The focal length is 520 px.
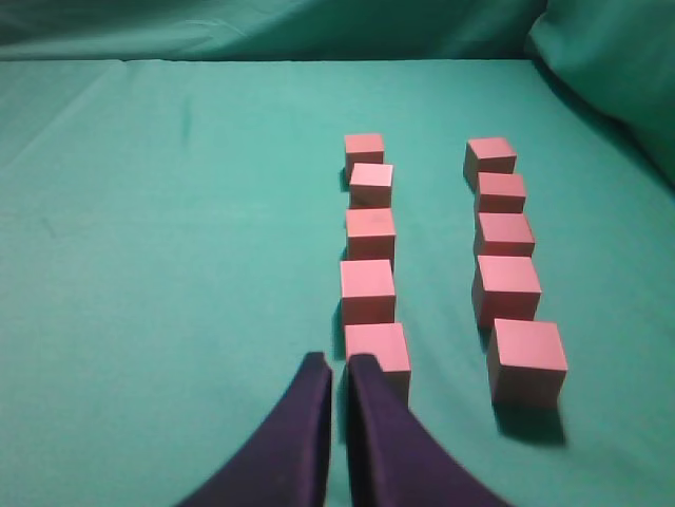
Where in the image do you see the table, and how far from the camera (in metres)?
[170,265], 0.331 metres

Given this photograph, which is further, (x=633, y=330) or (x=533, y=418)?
(x=633, y=330)

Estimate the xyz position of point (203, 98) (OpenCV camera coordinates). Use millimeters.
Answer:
(-140, -138, 530)

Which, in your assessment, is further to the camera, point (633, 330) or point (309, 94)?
point (309, 94)

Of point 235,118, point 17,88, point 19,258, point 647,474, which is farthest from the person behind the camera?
point 17,88

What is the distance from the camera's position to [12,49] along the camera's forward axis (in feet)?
2.083

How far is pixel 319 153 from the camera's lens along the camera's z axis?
438 millimetres

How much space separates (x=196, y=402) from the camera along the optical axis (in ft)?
0.829

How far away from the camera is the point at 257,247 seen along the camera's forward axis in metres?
0.342

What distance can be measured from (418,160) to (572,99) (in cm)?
20.0

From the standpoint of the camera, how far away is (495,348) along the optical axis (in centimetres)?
24.8

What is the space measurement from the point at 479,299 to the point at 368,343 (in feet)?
0.260

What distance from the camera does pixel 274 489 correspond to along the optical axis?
68 millimetres

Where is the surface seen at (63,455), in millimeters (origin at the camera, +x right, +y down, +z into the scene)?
(-123, 99, 233)

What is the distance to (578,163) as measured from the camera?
41.7cm

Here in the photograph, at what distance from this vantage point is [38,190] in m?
0.400

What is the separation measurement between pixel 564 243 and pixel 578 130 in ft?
0.555

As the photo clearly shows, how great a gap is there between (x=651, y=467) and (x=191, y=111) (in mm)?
453
